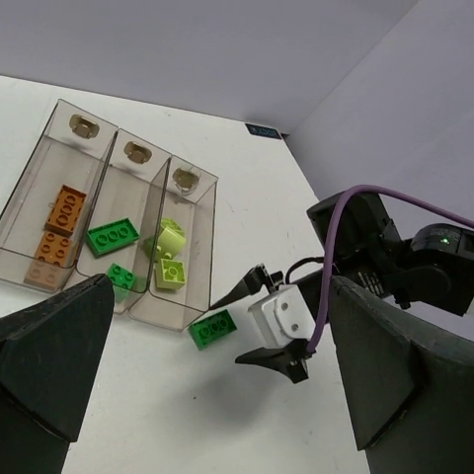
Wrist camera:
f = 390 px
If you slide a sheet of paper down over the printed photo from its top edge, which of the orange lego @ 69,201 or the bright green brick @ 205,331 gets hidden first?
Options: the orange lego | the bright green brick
the orange lego
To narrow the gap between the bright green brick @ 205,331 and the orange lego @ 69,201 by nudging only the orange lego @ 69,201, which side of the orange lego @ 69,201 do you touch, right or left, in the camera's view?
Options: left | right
left
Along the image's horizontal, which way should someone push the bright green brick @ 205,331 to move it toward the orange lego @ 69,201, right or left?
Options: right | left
left
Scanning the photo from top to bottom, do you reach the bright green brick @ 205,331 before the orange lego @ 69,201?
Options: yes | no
no
